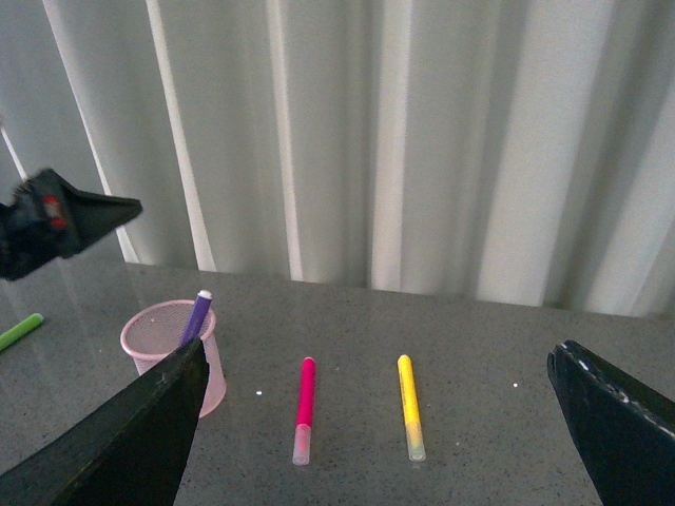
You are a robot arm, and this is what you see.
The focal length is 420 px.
farther from lens, the spot at (271, 365) or the purple pen at (197, 317) = spot at (271, 365)
lens-to-pink pen at (306, 405) distance (millimeters) = 442
the cup at (216, 382) depth value (millimeters) = 448
the spot at (37, 442) range from camera (millimeters) = 423
the spot at (446, 226) observed depth (millimeters) = 610
spatial distance the pink pen at (306, 405) to the spot at (37, 442) (millimeters) = 274
